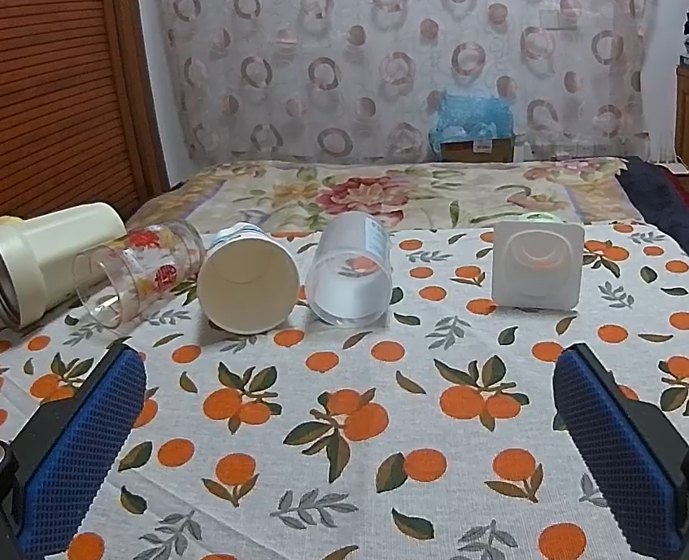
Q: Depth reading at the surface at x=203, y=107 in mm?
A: 2307 mm.
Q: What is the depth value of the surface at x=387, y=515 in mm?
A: 210 mm.
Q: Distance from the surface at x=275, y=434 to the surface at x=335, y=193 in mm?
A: 1179 mm.
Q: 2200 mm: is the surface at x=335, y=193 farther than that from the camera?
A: No.
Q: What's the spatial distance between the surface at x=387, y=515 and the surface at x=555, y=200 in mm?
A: 1150 mm.
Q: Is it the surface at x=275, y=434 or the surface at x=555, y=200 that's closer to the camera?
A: The surface at x=275, y=434.
